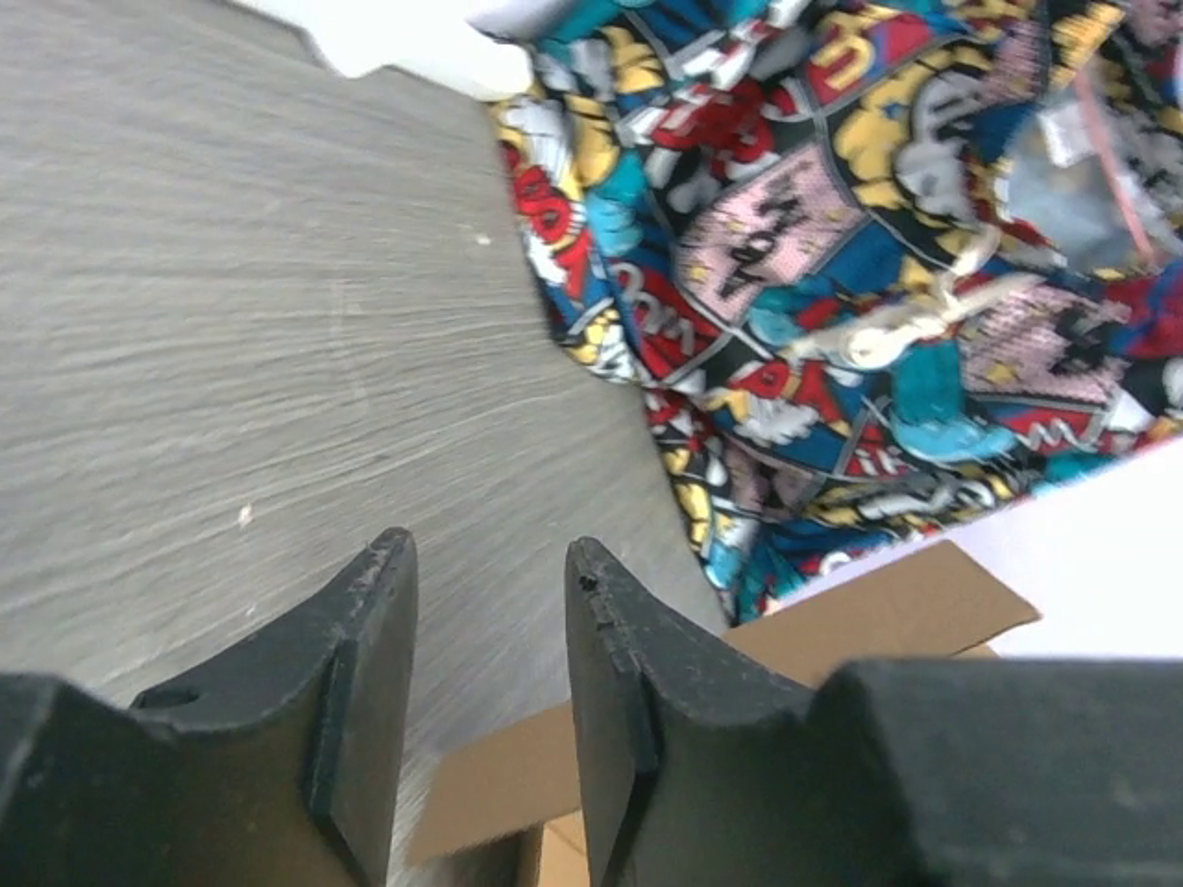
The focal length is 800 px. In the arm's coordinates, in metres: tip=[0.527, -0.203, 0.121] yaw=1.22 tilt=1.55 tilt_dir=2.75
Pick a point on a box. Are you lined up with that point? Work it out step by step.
Box: at (926, 608)
Where the gripper would land, going straight down: (141, 657)
Error right in the image: about 0.121 m
Error up in the image: about 0.019 m
Image right, in the arm's axes = (cos(yaw), sin(yaw)) = (cos(1.22), sin(1.22)) = (0.344, 0.939)
Image up, in the arm's axes = (-sin(yaw), cos(yaw)) = (-0.939, 0.344)
Move = error right * image right + error up * image up = 0.121 * (0.344, 0.939) + 0.019 * (-0.939, 0.344) = (0.024, 0.120) m
Goal = tip + move = (0.527, -0.203) + (0.024, 0.120) = (0.551, -0.083) m
Length of the move = sqrt(0.024^2 + 0.120^2) = 0.122 m
Lined up (within 0.02 m)? 0.122 >= 0.02, so no
